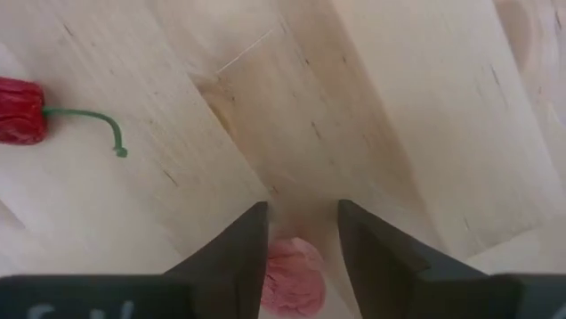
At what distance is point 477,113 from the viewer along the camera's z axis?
0.310 feet

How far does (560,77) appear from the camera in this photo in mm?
90

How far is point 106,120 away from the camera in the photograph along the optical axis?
0.102m

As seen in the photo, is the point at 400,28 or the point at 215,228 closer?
the point at 400,28

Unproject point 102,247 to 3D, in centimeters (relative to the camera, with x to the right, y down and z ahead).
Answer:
(-7.6, 3.7, 12.0)

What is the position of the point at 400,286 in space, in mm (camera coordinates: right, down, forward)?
(26, 28, 63)

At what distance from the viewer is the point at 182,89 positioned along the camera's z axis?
0.319 ft

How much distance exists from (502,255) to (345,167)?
0.072 meters

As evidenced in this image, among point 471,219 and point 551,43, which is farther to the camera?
point 471,219

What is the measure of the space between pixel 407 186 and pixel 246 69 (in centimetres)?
7.0

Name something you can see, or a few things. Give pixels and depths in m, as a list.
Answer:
- green stem (86, 113): 0.100 m

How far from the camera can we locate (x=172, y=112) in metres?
0.100

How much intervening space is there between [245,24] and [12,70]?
0.083 metres

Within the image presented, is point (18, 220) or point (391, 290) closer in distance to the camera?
point (391, 290)

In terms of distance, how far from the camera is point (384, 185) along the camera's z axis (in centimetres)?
10.5

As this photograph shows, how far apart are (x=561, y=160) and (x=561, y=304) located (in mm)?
88

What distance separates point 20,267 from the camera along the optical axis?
12.5 cm

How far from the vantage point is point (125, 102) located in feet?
0.327
